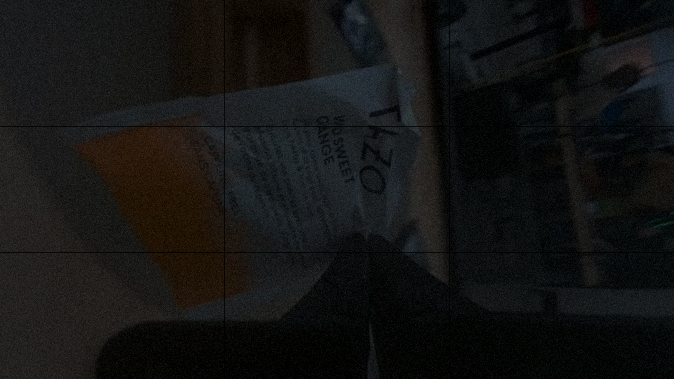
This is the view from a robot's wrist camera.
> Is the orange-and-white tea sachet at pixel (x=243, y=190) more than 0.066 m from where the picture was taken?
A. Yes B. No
A
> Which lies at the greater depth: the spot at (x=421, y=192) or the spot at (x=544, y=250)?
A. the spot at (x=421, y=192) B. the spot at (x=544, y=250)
B
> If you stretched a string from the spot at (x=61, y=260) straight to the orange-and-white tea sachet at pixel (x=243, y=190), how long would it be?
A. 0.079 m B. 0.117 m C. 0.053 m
B
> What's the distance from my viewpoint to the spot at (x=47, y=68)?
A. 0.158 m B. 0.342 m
A
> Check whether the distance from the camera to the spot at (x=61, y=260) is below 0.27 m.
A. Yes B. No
A
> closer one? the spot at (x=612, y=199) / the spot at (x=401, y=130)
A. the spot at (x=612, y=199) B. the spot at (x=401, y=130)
B
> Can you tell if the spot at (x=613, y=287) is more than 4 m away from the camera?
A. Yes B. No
B
